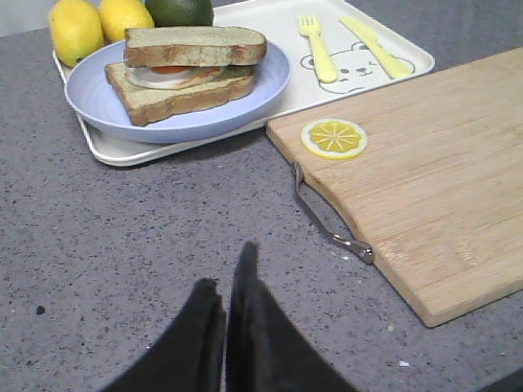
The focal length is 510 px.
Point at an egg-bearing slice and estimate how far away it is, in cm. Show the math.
Pixel: (144, 76)
Edges: (129, 78), (217, 77)
Apparent span = sqrt((217 - 129)^2 + (78 - 77)^2) = 88 px
True span ≈ 8.7 cm
Depth = focal length * true span / apparent span = 510 * 8.7 / 88 = 50.4 cm
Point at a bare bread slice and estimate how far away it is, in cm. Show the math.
Pixel: (188, 45)
Edges: (125, 47), (266, 45)
Apparent span = sqrt((266 - 125)^2 + (47 - 45)^2) = 141 px
True span ≈ 13.4 cm
Depth = focal length * true span / apparent span = 510 * 13.4 / 141 = 48.5 cm
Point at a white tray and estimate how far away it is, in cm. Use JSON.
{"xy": [270, 14], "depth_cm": 69.5}
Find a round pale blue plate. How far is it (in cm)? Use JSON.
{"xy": [93, 99], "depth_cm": 52.9}
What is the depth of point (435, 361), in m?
0.316
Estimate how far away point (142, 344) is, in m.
0.332
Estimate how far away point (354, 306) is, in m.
0.346
